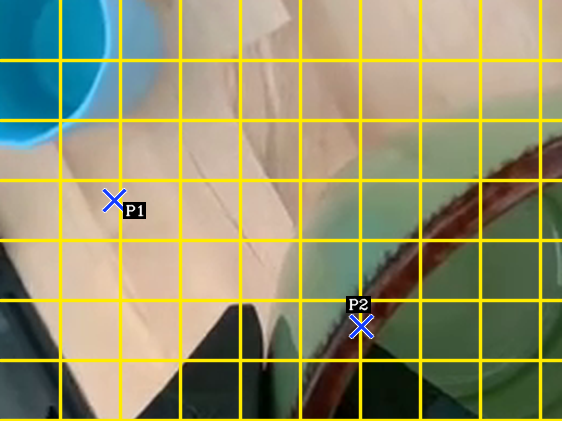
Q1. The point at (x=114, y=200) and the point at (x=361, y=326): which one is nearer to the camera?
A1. point at (x=361, y=326)

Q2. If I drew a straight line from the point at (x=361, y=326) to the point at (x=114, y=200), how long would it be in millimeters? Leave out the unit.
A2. 306

